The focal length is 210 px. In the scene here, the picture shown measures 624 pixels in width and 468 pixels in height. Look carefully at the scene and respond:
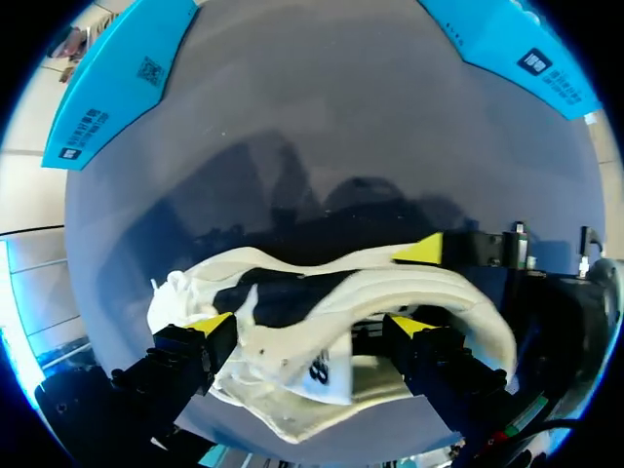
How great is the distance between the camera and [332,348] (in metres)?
0.087

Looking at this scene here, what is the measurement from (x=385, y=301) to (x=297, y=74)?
0.213 metres

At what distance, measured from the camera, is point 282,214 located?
175mm

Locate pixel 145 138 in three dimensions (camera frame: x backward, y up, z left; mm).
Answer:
(-191, 138, 226)

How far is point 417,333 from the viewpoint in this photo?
7.3 cm

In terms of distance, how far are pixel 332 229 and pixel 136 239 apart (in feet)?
0.836

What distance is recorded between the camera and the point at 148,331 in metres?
0.222

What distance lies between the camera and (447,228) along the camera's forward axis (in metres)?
0.155

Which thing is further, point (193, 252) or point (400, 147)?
point (193, 252)

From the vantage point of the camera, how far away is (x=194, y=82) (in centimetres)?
17.4

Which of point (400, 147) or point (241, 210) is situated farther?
point (241, 210)

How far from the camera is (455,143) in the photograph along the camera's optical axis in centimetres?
14.5

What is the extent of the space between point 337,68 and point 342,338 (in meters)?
0.227

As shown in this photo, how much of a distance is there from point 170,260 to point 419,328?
244 mm

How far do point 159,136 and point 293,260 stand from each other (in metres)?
0.233

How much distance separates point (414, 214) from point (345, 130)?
94 millimetres

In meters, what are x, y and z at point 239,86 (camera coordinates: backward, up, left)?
(-0.168, 0.165, 0.076)

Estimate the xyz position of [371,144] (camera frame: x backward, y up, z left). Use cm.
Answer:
(-15.8, 8.1, -5.3)

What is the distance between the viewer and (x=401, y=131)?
0.153 meters

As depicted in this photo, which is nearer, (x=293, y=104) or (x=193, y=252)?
(x=293, y=104)

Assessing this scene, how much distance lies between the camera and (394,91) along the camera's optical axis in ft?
0.487
